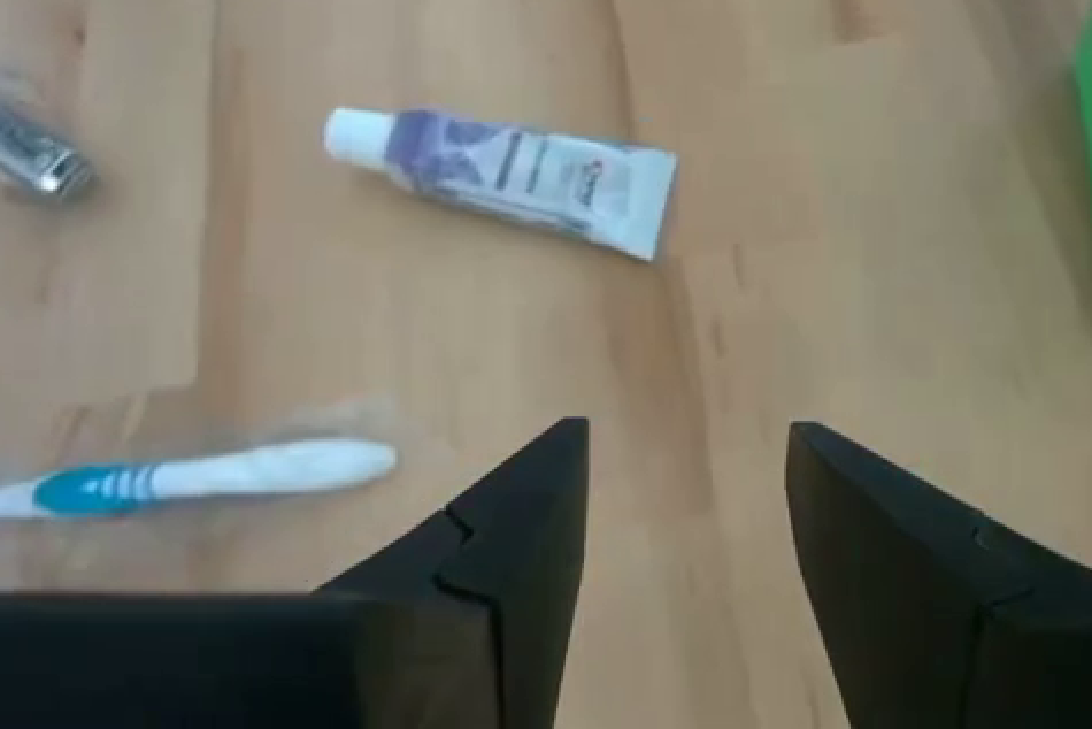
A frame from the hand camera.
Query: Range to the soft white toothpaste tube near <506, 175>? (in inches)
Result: 8.4 inches
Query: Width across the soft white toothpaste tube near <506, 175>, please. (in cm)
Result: 2.7 centimetres
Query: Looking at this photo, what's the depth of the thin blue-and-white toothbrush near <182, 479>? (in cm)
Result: 19.2 centimetres
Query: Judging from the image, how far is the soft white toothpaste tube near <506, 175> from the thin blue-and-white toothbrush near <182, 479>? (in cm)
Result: 11.7 centimetres
